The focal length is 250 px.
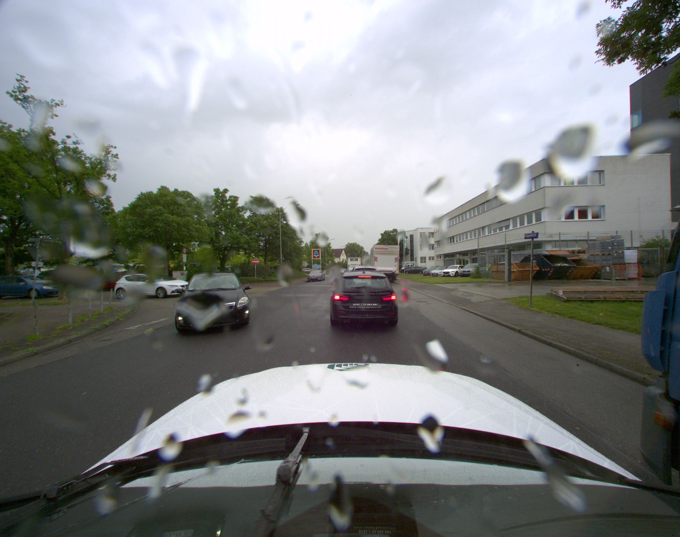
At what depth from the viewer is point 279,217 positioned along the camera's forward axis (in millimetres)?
31996

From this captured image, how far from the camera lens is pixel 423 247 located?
251ft

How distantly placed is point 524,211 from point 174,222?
36.3m

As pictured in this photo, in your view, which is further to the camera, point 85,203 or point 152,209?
point 152,209

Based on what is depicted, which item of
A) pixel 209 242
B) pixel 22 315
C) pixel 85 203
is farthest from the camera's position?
pixel 209 242

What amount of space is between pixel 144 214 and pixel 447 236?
5132 cm

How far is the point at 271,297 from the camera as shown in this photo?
13.4 m

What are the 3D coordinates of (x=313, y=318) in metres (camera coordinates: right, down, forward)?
(-0.93, 1.54, 7.66)

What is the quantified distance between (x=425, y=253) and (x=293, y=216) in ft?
174

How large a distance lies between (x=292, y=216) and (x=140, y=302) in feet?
72.6

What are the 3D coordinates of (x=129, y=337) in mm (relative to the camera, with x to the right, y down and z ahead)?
(-5163, 1656, 6101)

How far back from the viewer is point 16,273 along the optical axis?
23.1m

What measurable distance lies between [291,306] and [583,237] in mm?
31567

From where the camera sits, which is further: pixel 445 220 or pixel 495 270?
pixel 445 220

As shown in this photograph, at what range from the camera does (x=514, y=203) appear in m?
32.0

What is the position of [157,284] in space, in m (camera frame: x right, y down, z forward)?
(-10.73, 1.02, 14.59)

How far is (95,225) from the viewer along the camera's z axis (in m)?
26.3

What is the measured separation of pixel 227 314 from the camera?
6.51m

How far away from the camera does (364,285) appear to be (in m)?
6.83

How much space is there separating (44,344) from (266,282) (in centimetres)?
2212

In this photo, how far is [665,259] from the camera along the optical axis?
1518 mm

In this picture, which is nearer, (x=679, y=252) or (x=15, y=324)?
(x=679, y=252)

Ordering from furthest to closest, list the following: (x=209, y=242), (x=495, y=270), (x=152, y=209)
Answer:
(x=209, y=242), (x=495, y=270), (x=152, y=209)
